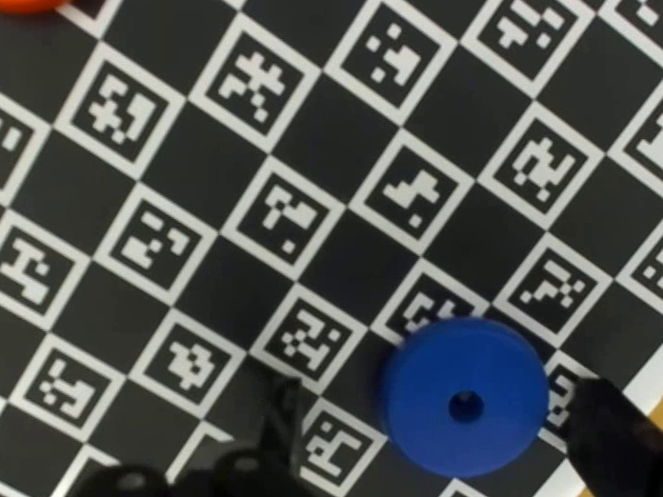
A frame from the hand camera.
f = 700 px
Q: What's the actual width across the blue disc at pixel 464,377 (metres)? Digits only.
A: 0.037
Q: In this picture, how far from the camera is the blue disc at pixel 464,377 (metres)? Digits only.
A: 0.153
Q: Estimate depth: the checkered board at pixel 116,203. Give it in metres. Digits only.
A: 0.149
